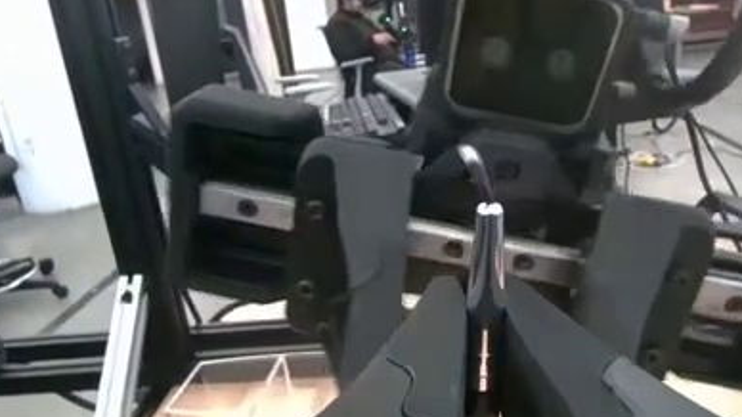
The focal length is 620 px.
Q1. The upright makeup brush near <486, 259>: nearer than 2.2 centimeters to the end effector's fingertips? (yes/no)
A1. yes

